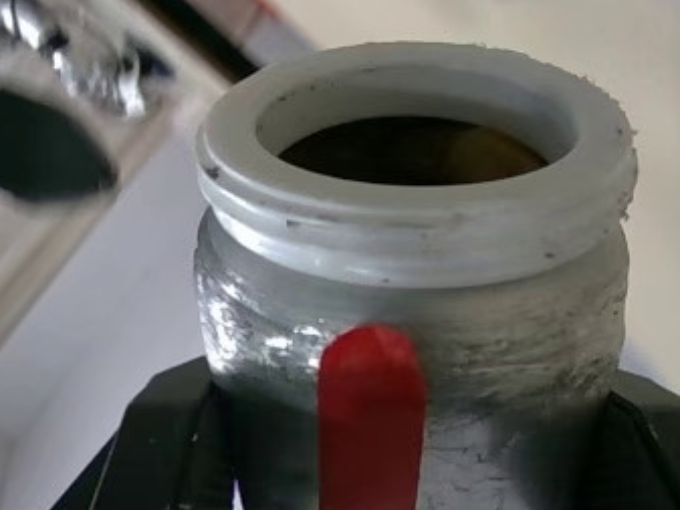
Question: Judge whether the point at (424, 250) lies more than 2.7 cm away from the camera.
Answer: yes

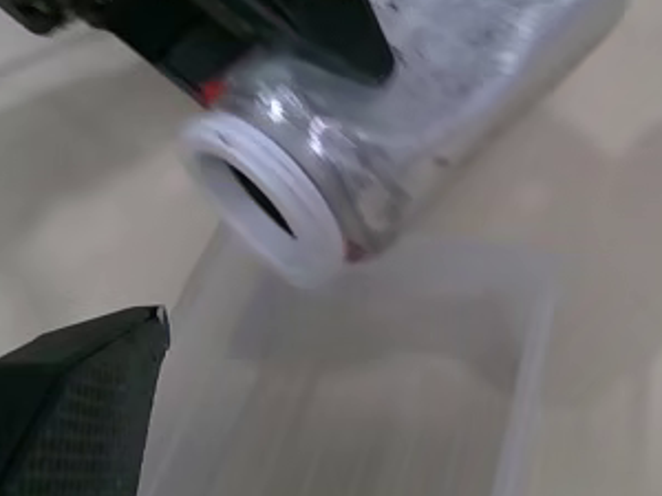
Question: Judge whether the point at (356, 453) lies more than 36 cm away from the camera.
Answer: no

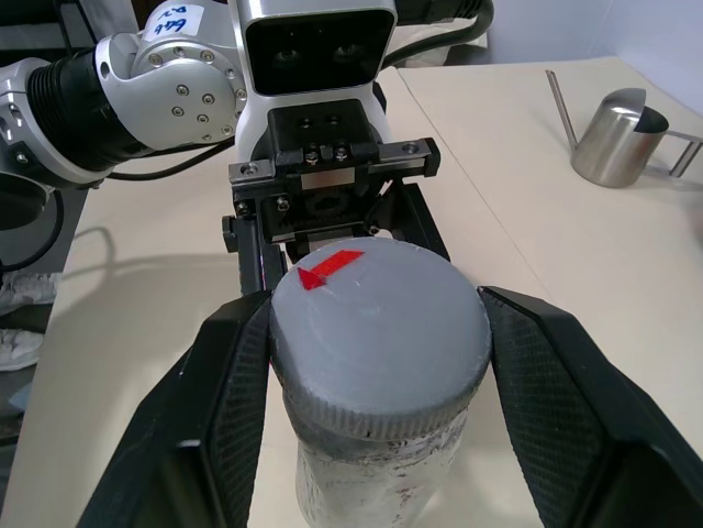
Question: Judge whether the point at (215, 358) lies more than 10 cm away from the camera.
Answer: no

